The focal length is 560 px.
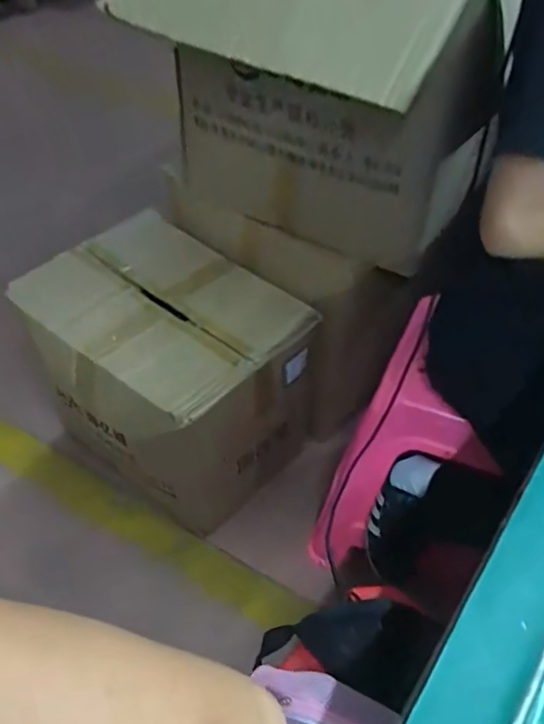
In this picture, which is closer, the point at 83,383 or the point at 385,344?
the point at 83,383

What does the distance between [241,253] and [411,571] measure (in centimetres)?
75.3

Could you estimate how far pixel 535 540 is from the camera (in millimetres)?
381

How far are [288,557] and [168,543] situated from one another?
301 millimetres

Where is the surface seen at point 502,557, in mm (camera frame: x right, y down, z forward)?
(158, 136, 367)

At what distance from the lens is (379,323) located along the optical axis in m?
1.229

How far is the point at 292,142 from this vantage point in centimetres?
107.4

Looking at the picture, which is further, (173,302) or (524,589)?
(173,302)

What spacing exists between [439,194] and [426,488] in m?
0.471

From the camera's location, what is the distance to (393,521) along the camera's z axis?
38.23 inches

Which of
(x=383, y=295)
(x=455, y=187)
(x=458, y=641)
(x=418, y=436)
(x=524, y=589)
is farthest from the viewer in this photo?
(x=383, y=295)

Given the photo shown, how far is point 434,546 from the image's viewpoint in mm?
964

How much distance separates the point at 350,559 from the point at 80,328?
0.677 meters

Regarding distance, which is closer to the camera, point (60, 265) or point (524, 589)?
point (524, 589)

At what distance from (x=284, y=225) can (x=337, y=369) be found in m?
0.303

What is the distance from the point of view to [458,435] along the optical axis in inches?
35.57

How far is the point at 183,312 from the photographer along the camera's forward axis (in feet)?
3.905

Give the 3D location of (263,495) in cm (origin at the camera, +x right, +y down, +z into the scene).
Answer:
(-1.9, 33.6, 132.8)

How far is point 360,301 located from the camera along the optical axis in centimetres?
116.8

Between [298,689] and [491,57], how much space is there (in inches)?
33.11

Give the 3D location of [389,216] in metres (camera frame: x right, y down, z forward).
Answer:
(0.194, -0.212, 1.065)

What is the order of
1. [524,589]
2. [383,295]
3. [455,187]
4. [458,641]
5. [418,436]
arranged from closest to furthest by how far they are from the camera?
[458,641]
[524,589]
[418,436]
[455,187]
[383,295]

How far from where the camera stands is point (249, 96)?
1.070 meters
